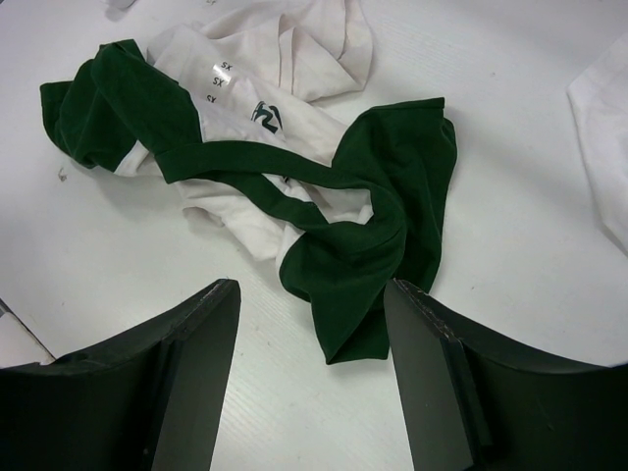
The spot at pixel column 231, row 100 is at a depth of 36.6 centimetres.
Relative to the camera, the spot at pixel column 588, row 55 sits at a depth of 36.7 centimetres.
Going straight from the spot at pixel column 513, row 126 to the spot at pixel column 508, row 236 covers 10.9 centimetres.
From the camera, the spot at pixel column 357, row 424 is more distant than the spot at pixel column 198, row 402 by 21.6 centimetres.
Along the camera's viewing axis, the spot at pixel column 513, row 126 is 36.1 centimetres out.
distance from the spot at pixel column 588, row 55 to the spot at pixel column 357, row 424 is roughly 40.3 centimetres
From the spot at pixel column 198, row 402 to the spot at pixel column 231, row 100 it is 31.9 centimetres.
